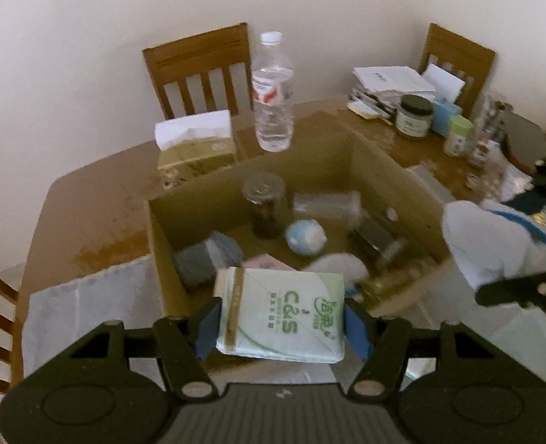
A straight line from the cardboard box at (x=385, y=175) to the brown wooden dining table at (x=91, y=206) would be 511 mm long.
Out of the point at (x=196, y=126) and the cardboard box at (x=385, y=175), the one further from the camera is the point at (x=196, y=126).
The camera is separated from the point at (x=386, y=381) by 59 mm.
The z-distance from the camera to the point at (x=316, y=110) is 631 mm.
As the crow flies, the point at (x=385, y=176) to the point at (x=196, y=126) is 300 mm.
The z-distance from the camera to the brown wooden dining table at (x=91, y=206) is 486 mm.
In camera coordinates, the point at (x=420, y=123) has a depth of 498 mm.
